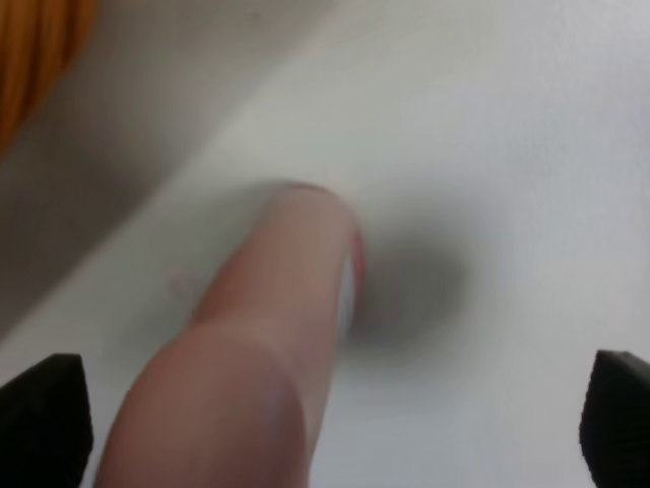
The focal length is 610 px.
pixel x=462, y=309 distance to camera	6.7 inches
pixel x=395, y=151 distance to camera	6.1 inches
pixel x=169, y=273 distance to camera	7.2 inches
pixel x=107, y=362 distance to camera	7.8 inches
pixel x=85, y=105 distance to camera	6.5 inches
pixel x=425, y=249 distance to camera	6.5 inches
